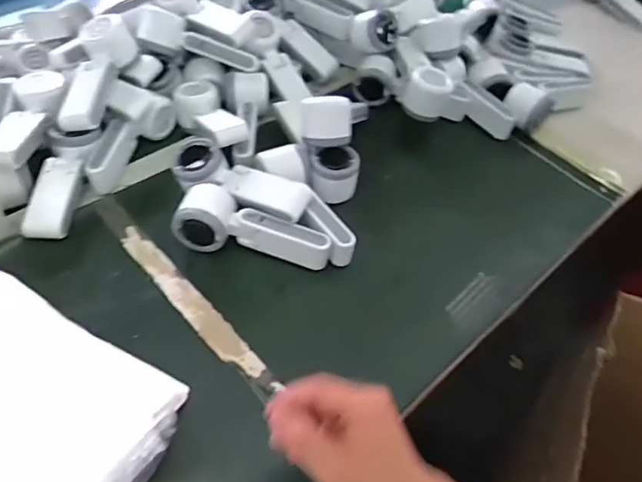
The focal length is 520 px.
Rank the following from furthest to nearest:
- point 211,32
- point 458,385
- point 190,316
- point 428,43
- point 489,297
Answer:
point 458,385 → point 428,43 → point 211,32 → point 489,297 → point 190,316

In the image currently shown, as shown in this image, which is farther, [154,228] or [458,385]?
[458,385]

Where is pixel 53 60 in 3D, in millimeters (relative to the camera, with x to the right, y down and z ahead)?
(-346, -233, 672)

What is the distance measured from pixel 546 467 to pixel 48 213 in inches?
27.76

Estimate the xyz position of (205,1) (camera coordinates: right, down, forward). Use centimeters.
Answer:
(-16.3, -33.9, 73.4)

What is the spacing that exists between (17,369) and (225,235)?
0.224 m

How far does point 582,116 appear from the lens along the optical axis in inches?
34.48

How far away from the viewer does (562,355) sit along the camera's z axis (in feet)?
4.106

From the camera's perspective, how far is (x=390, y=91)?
2.512 feet

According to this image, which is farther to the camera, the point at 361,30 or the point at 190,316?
the point at 361,30

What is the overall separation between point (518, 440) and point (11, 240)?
2.423 ft

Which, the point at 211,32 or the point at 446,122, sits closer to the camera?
the point at 211,32

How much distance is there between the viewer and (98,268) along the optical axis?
0.546 meters

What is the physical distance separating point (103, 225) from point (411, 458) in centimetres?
41.2

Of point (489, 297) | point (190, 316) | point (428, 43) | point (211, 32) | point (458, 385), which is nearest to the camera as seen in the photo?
point (190, 316)

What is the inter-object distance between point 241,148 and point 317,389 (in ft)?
1.161

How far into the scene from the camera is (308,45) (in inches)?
30.24

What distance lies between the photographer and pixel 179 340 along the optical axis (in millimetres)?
510

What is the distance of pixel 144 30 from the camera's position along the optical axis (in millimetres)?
696

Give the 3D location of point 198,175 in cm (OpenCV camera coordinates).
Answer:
(-13.9, -7.4, 58.9)

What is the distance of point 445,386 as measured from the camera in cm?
101.7

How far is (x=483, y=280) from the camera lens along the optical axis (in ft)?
1.953

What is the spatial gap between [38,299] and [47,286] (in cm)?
5.3
